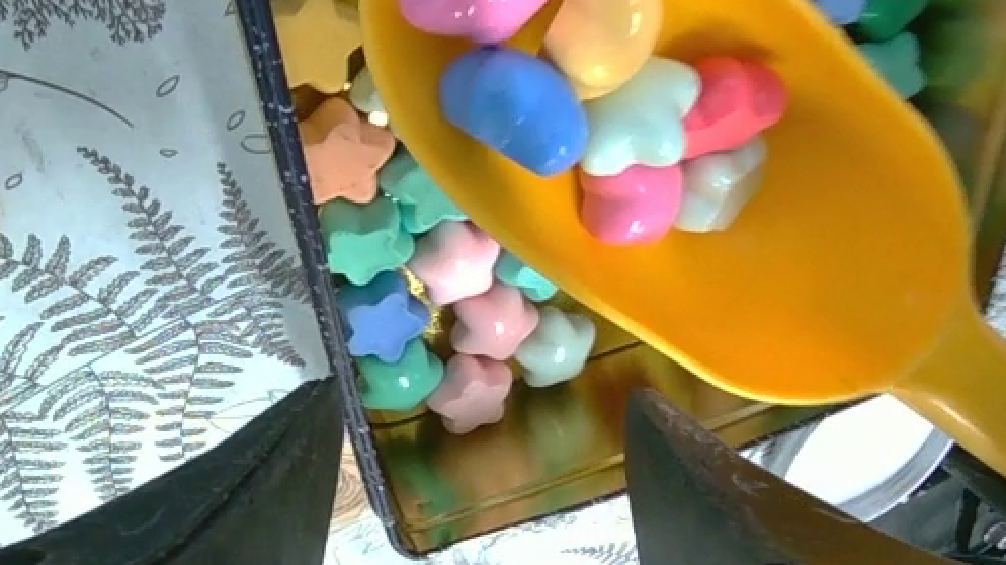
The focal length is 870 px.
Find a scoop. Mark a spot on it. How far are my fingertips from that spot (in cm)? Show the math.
Where the fingertips would meet: at (479, 405), depth ≈ 14.9 cm
Scoop: at (806, 306), depth ≈ 17.0 cm
Ahead = object depth − fingertip depth = 17.0 − 14.9 = 2.1 cm
Right of the fingertips ≈ 6.4 cm
Down from the fingertips ≈ -1.6 cm
Total distance = √(ahead² + right² + down²) = √(2.1² + 6.4² + (-1.6)²) = 6.9 cm
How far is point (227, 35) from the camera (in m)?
0.179
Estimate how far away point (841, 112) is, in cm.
15.5
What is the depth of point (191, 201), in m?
0.195
